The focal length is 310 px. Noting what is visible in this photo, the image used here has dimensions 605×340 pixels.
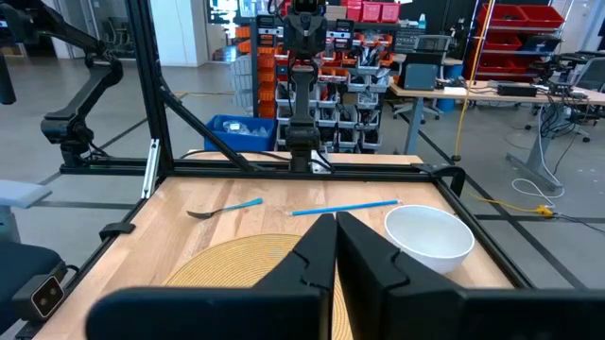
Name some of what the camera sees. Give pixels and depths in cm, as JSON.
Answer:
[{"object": "fork", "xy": [221, 208], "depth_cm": 69.3}, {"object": "bowl", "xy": [429, 235], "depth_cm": 59.2}]

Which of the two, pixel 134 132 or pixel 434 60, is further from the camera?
pixel 134 132

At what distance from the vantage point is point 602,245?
1902mm

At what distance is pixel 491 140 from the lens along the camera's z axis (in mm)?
3468

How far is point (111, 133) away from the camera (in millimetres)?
3156

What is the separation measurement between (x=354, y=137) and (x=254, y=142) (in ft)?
2.59

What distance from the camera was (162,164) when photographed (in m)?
0.80

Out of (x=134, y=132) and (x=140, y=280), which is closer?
(x=140, y=280)

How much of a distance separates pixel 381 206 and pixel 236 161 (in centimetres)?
38.5

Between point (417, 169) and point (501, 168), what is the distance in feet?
8.19

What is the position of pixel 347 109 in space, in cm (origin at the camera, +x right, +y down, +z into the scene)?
(33.6, -48.1, 237.2)

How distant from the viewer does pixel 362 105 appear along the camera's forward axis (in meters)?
2.30

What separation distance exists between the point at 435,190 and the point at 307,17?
52.8 centimetres

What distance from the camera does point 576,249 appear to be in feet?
6.10

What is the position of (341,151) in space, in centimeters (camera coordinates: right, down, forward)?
(30.1, -15.4, 244.9)

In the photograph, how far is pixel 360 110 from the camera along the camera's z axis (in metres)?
2.35

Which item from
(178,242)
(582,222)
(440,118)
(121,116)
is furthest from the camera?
(440,118)

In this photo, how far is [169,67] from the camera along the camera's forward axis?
5406 millimetres
